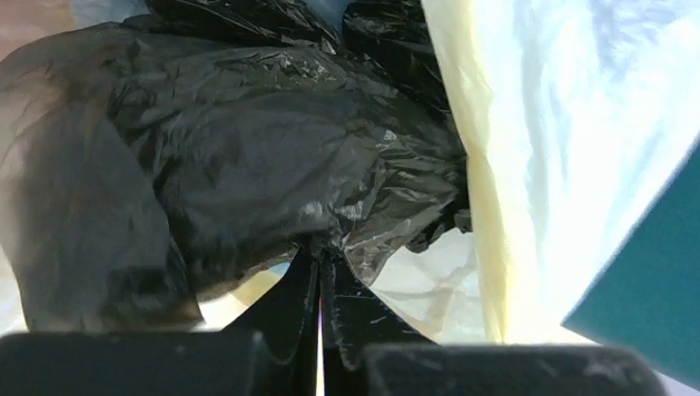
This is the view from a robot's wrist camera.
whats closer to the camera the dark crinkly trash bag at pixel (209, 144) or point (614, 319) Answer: Looking at the dark crinkly trash bag at pixel (209, 144) and point (614, 319), what sits nearer the lens is the dark crinkly trash bag at pixel (209, 144).
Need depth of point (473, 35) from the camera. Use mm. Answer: The distance from the camera to point (473, 35) is 120 millimetres.
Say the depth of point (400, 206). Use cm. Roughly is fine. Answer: The distance between the lens and point (400, 206) is 15 centimetres.
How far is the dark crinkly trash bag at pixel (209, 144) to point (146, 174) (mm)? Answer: Measured in 3D, the distance from the dark crinkly trash bag at pixel (209, 144) to point (146, 174) is 19 millimetres.
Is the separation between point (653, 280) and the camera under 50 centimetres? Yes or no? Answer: Yes.
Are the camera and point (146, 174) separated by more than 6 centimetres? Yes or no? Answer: Yes.
